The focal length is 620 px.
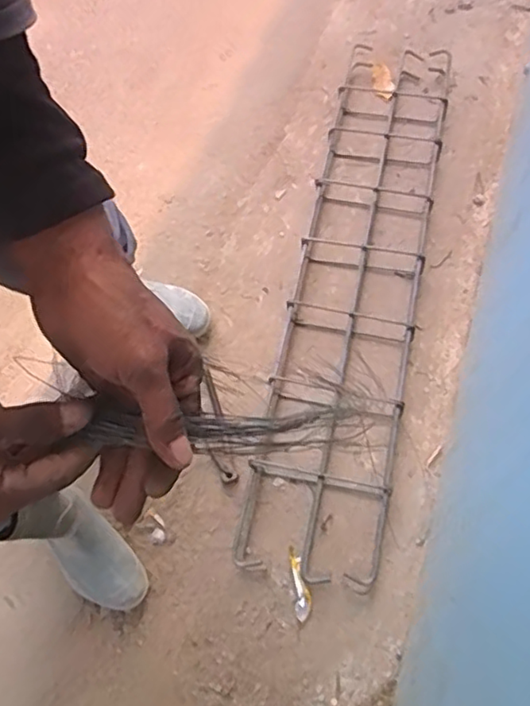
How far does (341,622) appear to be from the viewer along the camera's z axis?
0.98 meters

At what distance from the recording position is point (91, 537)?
1007mm

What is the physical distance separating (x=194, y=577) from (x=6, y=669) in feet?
1.03

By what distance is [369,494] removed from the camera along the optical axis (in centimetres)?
104.7

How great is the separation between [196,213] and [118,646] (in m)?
0.82

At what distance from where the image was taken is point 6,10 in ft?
1.07

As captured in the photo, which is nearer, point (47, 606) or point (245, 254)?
point (47, 606)

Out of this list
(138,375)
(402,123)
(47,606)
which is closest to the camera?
(138,375)

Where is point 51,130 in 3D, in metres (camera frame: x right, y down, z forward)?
(-0.121, -0.126, 0.349)

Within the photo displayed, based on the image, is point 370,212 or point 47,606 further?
point 370,212

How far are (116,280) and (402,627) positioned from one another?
0.83 meters

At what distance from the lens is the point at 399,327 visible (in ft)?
3.73

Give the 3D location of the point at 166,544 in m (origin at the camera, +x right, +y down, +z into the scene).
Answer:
(-0.166, 0.321, 1.063)

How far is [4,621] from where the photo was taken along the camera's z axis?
1013 mm

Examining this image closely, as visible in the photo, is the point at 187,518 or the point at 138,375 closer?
the point at 138,375

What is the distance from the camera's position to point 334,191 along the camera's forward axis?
4.236 feet

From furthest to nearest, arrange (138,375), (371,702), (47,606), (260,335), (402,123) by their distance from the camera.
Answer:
1. (402,123)
2. (260,335)
3. (47,606)
4. (371,702)
5. (138,375)

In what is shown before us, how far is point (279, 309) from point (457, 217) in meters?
0.41

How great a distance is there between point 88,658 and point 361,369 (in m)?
0.65

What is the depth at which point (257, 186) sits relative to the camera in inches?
51.79

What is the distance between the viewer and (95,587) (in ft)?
3.23

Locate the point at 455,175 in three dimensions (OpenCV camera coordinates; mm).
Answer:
(395, -368, 1268)

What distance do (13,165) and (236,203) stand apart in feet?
3.21
